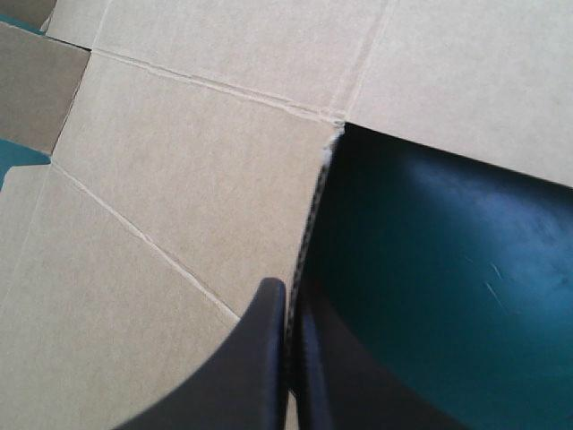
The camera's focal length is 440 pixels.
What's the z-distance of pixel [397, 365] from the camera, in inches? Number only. 7.2
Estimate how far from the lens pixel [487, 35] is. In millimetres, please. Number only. 175
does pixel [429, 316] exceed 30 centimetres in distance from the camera no
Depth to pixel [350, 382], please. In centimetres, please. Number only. 7.3
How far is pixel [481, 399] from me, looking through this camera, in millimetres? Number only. 164
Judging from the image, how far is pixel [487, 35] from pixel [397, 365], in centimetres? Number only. 13.8
